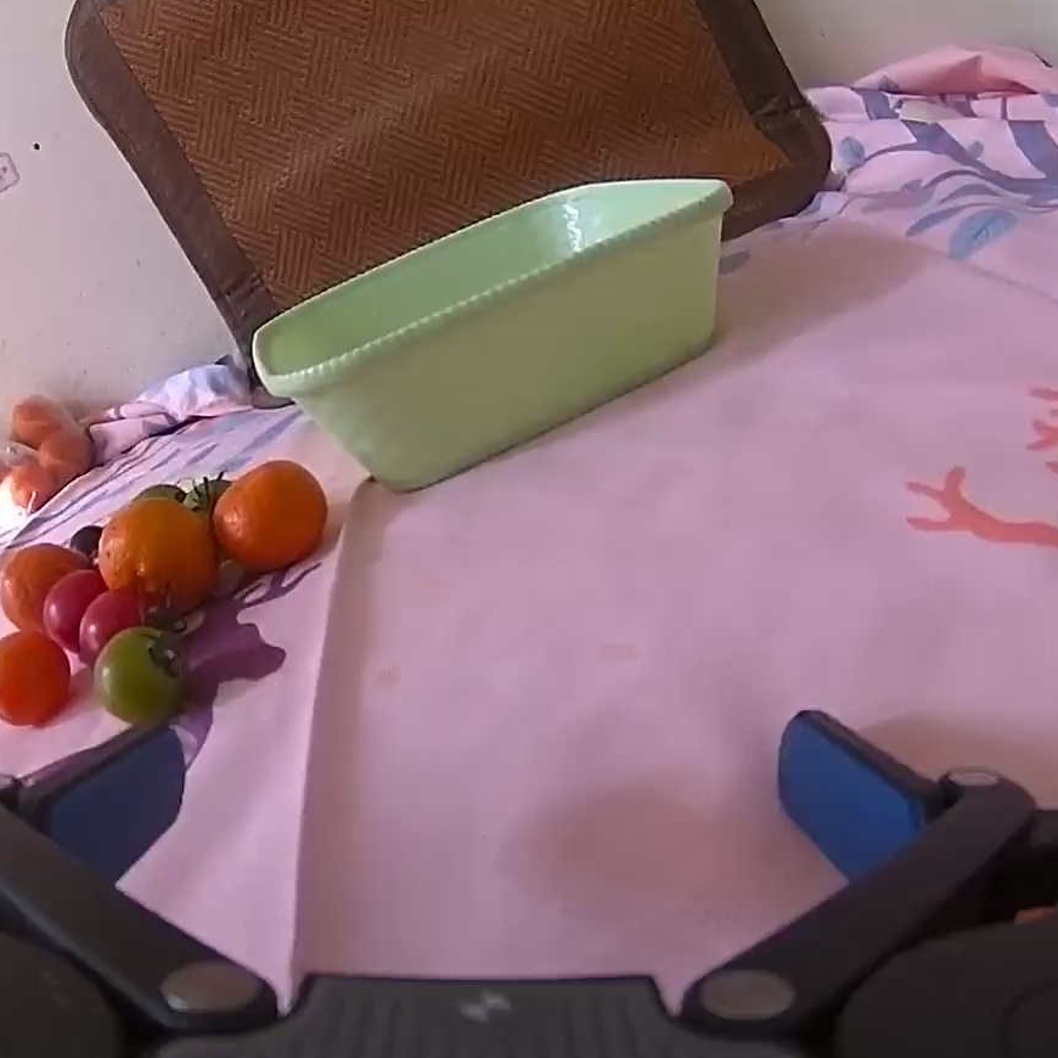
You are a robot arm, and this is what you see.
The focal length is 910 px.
### Answer right or left: where is the pale green ribbed plastic bowl at [448, 355] relative to the green tomato at [136, 674] in the photo?
Right

### Keeping the pale green ribbed plastic bowl at [448, 355] where it is, which way must the orange at [271, 515] be moved to reach it, right or left?
Right

### With the gripper camera view in mind, would the orange at [271, 515] be narrower than 20 mm? Yes or no?
No

### Starting at the green tomato at [136, 674] in the picture, would you move down or up to reach the pale green ribbed plastic bowl at [448, 355]?
Up

